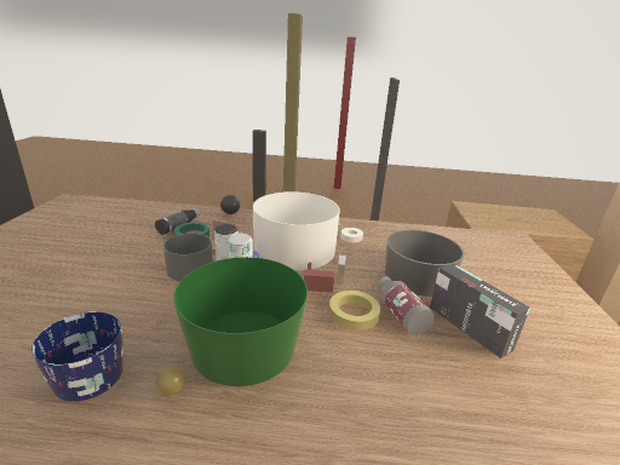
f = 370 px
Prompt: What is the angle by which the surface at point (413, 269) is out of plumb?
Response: Roughly 5°

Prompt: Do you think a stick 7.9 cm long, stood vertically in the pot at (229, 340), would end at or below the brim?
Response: Yes

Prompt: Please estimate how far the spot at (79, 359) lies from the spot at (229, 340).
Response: Roughly 30.5 cm

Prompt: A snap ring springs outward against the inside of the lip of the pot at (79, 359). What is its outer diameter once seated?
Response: Roughly 12.1 cm

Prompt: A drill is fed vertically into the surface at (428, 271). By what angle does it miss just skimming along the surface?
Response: Roughly 4°

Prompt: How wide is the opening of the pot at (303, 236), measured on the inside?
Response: Roughly 23.3 cm

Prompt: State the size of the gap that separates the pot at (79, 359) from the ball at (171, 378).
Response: Roughly 7.0 cm

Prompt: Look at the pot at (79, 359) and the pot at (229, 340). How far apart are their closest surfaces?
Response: Roughly 9.1 cm

